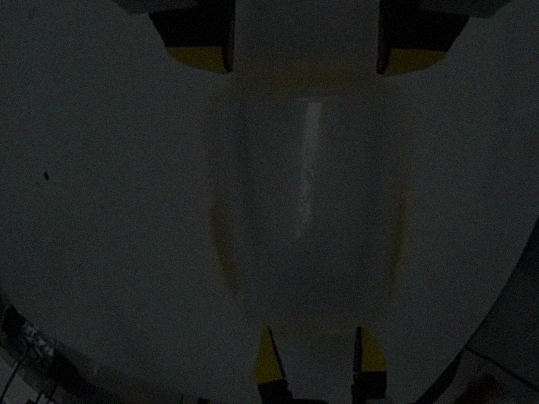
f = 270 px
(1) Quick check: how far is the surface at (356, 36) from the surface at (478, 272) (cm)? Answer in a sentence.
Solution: The 3D distance between the surface at (356, 36) and the surface at (478, 272) comes to 27.5 centimetres.
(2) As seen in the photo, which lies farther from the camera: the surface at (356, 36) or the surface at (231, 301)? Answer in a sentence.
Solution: Seen from the camera, of the surface at (356, 36) and the surface at (231, 301) the further one is the surface at (231, 301).
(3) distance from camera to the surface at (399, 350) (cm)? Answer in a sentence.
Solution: The surface at (399, 350) sits 30.5 centimetres from the camera.
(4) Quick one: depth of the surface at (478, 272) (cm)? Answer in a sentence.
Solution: The depth of the surface at (478, 272) is 23.1 centimetres.
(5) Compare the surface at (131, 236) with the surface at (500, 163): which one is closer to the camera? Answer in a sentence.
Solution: Between the surface at (131, 236) and the surface at (500, 163), the lens is nearest to the surface at (500, 163).
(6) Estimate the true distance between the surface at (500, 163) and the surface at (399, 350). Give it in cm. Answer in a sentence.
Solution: The segment joining the surface at (500, 163) and the surface at (399, 350) has a length of 28.1 centimetres.
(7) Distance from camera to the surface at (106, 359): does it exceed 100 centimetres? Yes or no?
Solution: No
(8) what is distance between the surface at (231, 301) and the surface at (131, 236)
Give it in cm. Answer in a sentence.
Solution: The straight-line distance between the surface at (231, 301) and the surface at (131, 236) is 13.2 centimetres.
